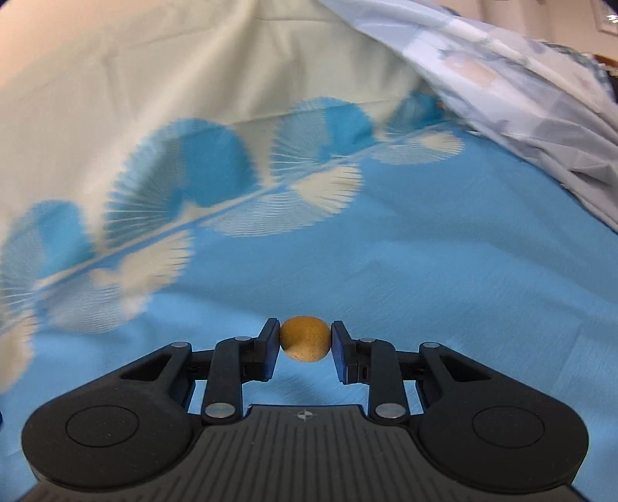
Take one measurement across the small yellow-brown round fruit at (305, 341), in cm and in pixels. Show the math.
Actual span ≈ 2.1 cm
Edges: (305, 316), (305, 362)
Apparent span = 362 - 316 = 46 px
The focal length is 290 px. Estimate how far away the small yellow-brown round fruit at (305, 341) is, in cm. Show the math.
Depth = focal length × actual span / apparent span = 290 × 2.1 / 46 = 13.2 cm
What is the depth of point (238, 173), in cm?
44.6
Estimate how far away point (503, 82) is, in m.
0.38
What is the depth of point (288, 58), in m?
0.45
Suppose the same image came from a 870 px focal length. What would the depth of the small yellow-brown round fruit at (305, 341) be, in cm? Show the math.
Depth = focal length × actual span / apparent span = 870 × 2.1 / 46 = 39.7 cm
